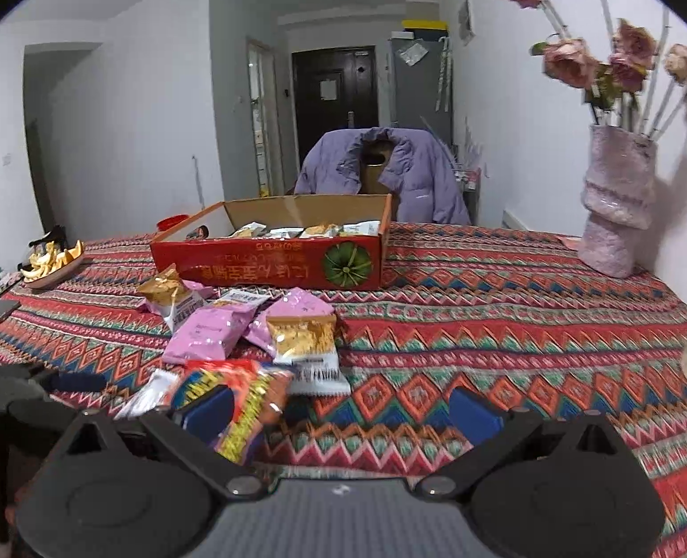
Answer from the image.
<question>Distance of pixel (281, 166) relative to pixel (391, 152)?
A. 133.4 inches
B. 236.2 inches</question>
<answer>A.</answer>
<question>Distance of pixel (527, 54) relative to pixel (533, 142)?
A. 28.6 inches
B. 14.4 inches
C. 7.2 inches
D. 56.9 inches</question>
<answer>B.</answer>
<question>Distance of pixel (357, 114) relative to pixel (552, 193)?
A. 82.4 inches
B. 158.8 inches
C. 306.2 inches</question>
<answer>B.</answer>
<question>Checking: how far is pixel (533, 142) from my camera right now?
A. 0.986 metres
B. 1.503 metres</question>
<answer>A.</answer>
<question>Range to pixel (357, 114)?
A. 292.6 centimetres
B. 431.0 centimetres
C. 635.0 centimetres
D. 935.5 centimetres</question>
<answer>B.</answer>
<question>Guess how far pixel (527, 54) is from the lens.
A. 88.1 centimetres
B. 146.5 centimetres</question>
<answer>A.</answer>
